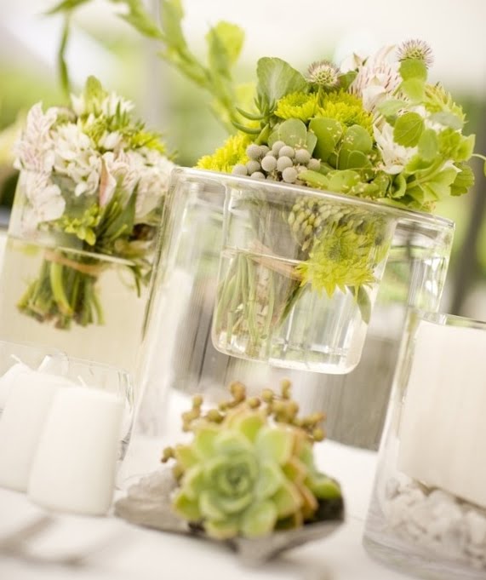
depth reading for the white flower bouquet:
0.826 m
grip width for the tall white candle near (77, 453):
0.038 m
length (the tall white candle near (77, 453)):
0.060 m
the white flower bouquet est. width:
0.091 m
